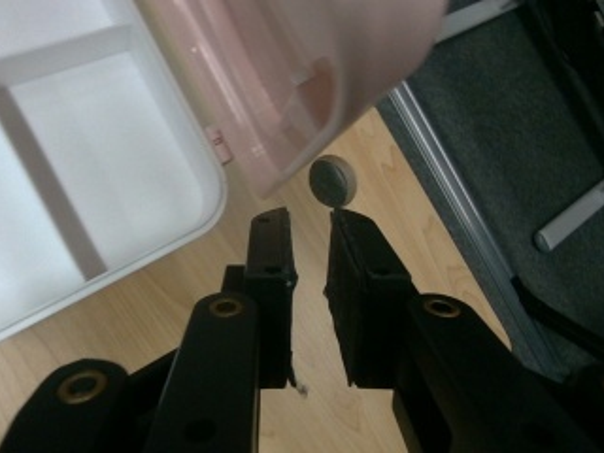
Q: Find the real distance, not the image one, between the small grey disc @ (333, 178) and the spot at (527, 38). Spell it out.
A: One thousand four hundred ninety-one millimetres
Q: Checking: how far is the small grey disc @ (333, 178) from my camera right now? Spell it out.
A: Three hundred ninety millimetres
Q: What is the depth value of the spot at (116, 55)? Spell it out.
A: Two hundred four millimetres
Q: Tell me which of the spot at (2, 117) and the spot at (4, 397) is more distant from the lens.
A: The spot at (4, 397)
